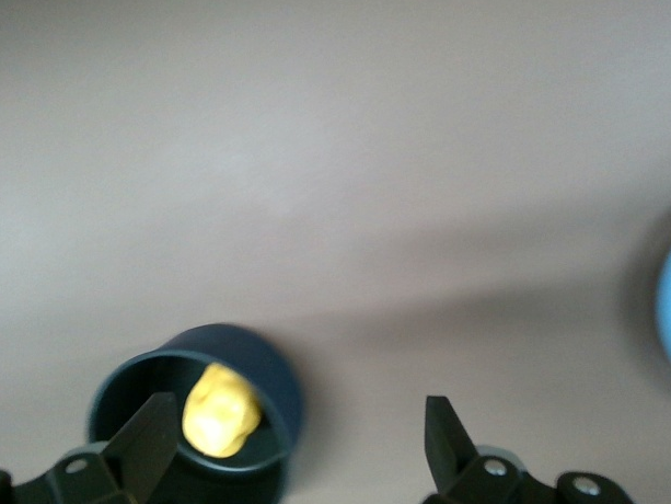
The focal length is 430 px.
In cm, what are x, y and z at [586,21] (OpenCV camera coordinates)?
(19.1, -17.6, 32.1)

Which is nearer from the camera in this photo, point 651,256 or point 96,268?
point 651,256

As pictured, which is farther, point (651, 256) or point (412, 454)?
point (412, 454)

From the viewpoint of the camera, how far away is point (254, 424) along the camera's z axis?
372 mm

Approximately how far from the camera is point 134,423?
4.96 inches

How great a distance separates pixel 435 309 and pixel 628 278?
0.514 ft

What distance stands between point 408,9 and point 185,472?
0.460 metres

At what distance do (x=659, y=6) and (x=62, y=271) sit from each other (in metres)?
0.562

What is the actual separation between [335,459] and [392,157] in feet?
0.944

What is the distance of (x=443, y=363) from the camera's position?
376mm

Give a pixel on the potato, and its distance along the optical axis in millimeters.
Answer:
[223,410], 351 millimeters

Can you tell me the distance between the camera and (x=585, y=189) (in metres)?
0.338

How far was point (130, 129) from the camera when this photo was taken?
15.32 inches

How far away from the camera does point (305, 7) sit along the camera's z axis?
1.148ft

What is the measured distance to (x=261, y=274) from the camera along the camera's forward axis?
0.390 meters

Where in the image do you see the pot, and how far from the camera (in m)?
(276, 393), 0.338 m

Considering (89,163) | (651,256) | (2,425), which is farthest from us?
(2,425)

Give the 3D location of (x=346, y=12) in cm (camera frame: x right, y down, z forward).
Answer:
(0.9, -19.7, 34.6)

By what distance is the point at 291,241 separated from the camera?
381 millimetres
